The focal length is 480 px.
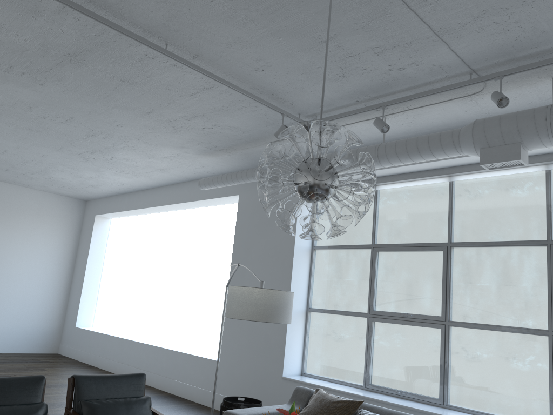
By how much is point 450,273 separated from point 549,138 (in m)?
1.78

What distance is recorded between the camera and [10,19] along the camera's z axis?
3507mm

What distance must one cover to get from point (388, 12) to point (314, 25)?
495 mm

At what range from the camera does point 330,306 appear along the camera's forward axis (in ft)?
50.3

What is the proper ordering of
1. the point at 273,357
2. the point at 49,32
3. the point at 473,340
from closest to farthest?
the point at 49,32 → the point at 273,357 → the point at 473,340

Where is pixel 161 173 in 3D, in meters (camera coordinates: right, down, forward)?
(-1.80, -0.53, 7.46)

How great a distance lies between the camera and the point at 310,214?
2.26m

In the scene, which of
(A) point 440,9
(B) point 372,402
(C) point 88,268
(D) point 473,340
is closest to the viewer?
(A) point 440,9

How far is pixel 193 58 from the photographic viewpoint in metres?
3.81

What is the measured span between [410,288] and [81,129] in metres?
13.8

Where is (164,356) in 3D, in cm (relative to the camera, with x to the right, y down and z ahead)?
(-169, 225, 724)

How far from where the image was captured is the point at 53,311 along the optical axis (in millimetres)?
9848

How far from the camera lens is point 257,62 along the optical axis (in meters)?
3.77

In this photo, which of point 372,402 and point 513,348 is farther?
point 513,348

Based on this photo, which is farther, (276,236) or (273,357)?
(276,236)

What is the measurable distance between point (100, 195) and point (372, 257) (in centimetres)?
636

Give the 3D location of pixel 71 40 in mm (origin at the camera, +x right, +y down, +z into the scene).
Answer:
(-1592, -1298, 3720)

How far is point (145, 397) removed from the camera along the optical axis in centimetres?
393

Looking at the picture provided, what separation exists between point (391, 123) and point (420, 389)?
14.4 metres

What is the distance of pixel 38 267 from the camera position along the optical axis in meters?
9.69

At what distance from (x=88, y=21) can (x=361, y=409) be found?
358cm

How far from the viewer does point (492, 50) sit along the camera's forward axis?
3289 millimetres

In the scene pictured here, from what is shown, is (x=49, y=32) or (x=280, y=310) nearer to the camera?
(x=280, y=310)
